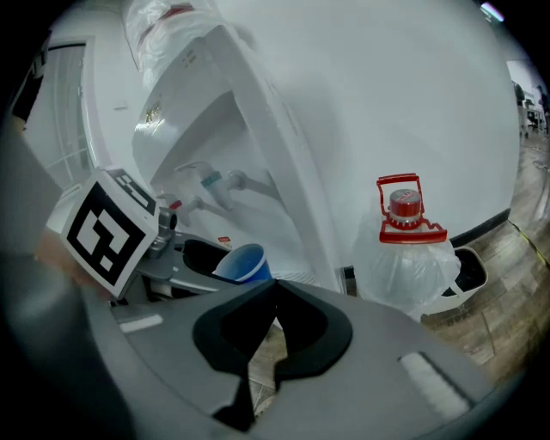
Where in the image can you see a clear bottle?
[413, 257]

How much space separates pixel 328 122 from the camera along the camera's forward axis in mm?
288

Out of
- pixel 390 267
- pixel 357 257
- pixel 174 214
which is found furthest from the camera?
pixel 357 257

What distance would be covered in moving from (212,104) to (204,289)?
177 millimetres

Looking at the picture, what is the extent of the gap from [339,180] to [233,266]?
0.36m

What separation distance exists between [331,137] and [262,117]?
0.957 feet

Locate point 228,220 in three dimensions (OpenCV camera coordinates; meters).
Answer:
(-0.090, 0.004, 0.231)

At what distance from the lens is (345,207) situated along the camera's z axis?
40.1cm

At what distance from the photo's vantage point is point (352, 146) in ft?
0.99

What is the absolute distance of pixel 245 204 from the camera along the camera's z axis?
0.20m

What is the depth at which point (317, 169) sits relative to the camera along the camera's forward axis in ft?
1.19

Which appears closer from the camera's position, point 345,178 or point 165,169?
point 165,169

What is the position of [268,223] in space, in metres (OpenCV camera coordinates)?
(-0.013, 0.009, 0.207)

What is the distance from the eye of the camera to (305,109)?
284 mm

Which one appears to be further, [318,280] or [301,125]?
[301,125]

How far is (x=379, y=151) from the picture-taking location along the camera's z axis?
11.29 inches

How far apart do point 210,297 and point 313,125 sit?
1.333 ft

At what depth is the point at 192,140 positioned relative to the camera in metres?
0.14
